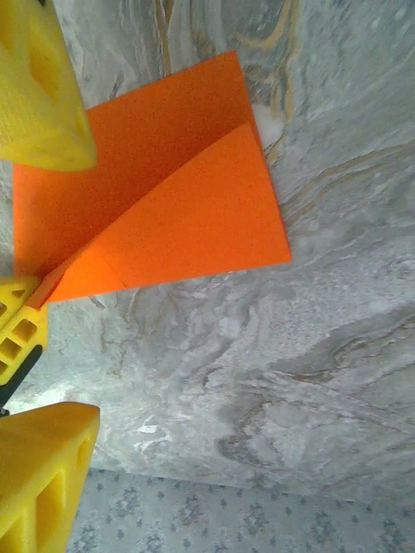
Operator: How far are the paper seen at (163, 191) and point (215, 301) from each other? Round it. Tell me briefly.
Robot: Looks like 3 in.
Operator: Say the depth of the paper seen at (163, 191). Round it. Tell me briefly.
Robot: Estimated at 6 in.
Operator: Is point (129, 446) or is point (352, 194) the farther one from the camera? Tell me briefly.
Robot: Point (129, 446), I'd say.
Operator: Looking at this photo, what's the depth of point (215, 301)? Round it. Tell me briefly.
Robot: About 8 in.
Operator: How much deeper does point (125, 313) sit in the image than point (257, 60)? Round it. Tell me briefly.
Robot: Approximately 5 in.
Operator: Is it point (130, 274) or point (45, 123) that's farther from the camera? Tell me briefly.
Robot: That's point (130, 274).
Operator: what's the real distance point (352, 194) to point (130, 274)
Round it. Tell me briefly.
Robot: 5 in or so.
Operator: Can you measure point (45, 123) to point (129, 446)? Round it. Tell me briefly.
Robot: Approximately 19 in.
